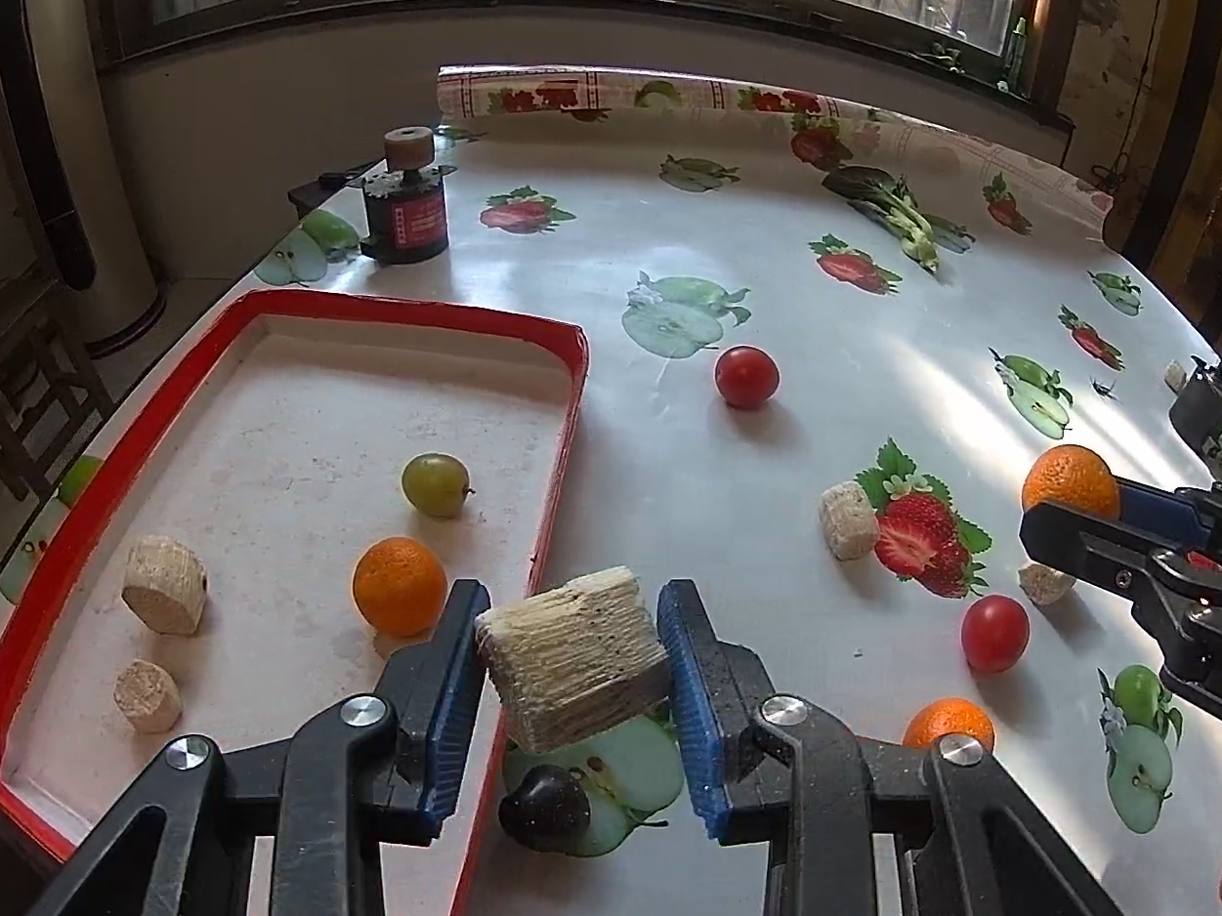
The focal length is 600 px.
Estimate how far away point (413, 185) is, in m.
0.38
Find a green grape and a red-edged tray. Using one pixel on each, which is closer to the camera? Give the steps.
Green grape: pixel (435, 484), depth ≈ 23.8 cm
Red-edged tray: pixel (231, 328), depth ≈ 30.3 cm
Compare the depths: 23.8 < 30.3
Answer: green grape
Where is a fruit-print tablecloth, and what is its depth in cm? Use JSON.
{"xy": [797, 270], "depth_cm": 41.8}
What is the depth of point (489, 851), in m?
0.16
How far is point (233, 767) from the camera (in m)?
0.07
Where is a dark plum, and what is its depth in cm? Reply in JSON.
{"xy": [546, 810], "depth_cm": 15.4}
